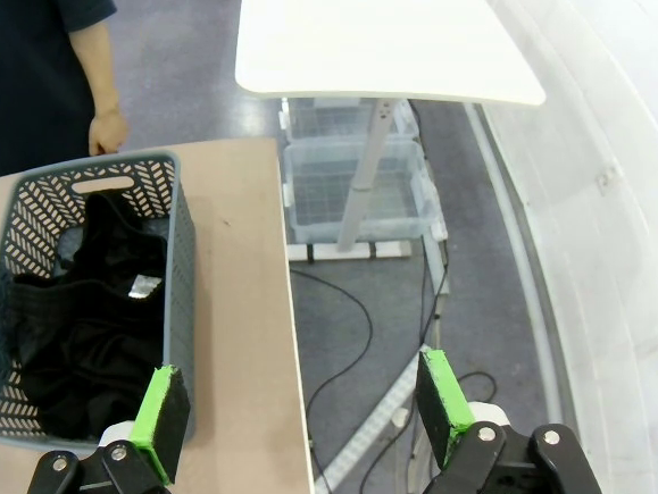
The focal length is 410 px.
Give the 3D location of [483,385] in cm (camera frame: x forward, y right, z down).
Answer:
(130.6, 53.7, 47.5)

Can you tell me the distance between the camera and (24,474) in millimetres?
345

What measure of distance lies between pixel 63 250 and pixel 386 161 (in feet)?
4.388

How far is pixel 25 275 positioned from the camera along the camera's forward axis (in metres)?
0.361

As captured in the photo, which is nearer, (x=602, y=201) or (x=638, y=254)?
(x=638, y=254)

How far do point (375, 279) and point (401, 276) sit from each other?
98mm

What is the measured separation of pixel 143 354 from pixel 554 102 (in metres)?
1.493

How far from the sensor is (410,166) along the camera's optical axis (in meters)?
1.594

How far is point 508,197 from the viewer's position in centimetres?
163.3

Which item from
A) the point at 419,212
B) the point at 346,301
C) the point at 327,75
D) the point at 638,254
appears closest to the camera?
the point at 327,75

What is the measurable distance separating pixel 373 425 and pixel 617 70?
52.56 inches

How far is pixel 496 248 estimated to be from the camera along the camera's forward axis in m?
1.552

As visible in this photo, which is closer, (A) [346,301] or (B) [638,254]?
(B) [638,254]

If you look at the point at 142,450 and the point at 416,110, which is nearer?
the point at 142,450

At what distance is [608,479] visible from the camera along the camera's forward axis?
95.6 cm

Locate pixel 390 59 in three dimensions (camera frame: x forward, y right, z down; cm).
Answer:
(69.3, 11.2, -34.1)

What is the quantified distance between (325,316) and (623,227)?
3.290 ft

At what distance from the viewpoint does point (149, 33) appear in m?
2.005

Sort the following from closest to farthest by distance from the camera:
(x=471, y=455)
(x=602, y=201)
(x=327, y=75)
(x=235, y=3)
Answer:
(x=471, y=455)
(x=327, y=75)
(x=602, y=201)
(x=235, y=3)

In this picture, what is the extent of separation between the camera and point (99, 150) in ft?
2.411

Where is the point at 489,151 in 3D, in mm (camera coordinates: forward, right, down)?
(1749, 726, -437)

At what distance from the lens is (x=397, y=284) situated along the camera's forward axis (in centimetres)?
144.7

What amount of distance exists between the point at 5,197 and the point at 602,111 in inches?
58.79
